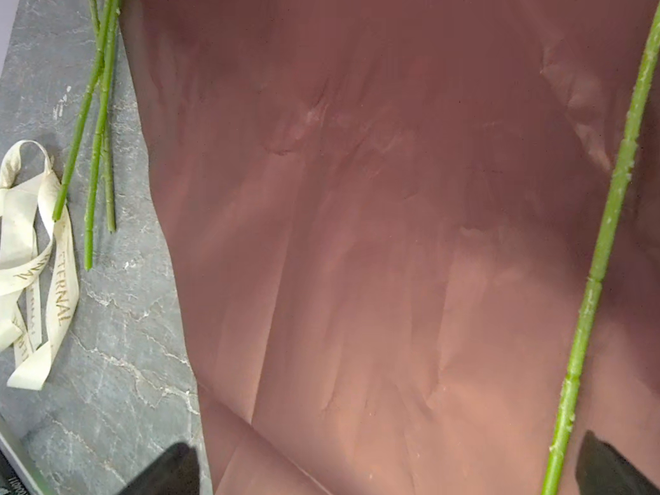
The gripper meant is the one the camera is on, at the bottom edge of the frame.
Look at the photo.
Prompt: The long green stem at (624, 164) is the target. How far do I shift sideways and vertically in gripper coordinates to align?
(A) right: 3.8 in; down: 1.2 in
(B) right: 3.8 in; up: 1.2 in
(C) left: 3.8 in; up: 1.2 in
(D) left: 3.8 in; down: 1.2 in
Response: B

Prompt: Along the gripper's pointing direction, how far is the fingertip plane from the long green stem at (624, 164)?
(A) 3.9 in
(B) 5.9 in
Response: A

